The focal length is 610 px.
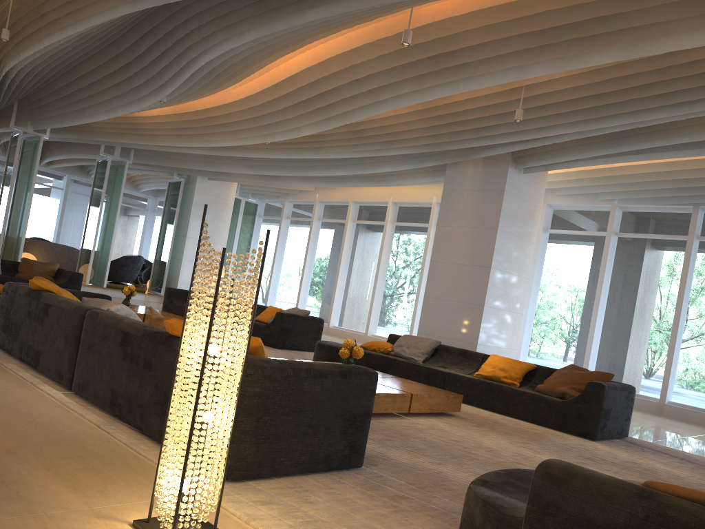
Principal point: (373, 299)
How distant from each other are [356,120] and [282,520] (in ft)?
23.5

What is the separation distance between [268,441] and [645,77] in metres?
5.74

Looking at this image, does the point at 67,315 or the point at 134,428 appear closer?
the point at 134,428

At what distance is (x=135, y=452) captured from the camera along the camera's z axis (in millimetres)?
3077

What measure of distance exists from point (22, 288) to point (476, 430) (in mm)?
4008

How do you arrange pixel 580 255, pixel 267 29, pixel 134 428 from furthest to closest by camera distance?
pixel 580 255, pixel 267 29, pixel 134 428

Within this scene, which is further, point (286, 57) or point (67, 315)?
point (286, 57)

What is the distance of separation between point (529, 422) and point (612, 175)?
5.92 meters

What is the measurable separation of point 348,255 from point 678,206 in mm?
8037

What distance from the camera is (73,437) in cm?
315

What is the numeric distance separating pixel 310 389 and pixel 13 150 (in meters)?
13.8

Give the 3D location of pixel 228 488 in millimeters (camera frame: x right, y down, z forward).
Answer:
(-652, 850, 2750)

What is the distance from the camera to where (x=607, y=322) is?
11061 millimetres

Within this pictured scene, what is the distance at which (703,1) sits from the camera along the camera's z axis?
482 centimetres

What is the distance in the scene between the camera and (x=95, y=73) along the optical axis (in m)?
10.3

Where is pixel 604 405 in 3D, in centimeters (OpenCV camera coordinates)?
(226, 103, 598)

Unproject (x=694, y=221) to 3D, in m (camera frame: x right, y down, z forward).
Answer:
(5.29, -1.29, 10.07)

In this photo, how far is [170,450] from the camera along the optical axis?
2171 millimetres

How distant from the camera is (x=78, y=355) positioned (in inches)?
159

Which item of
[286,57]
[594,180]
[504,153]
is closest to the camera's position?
[286,57]

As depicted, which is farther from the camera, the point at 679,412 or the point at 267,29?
the point at 679,412

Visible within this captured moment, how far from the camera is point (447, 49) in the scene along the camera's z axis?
6.52 metres

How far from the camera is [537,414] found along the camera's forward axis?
637cm
